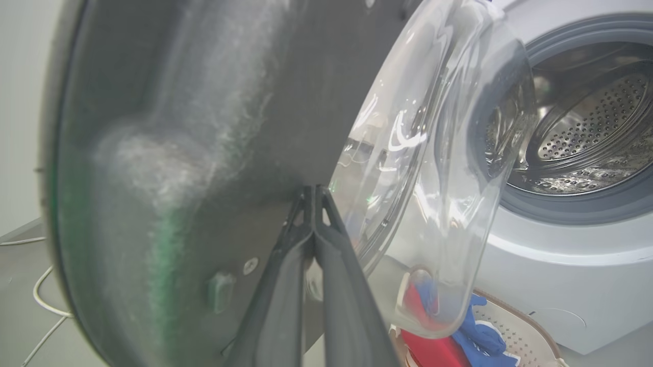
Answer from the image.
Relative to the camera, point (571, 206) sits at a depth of 435 millimeters.
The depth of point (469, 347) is 432 millimeters.
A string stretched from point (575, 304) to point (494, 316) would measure 166 millimeters.
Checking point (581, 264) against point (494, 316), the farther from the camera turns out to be point (494, 316).
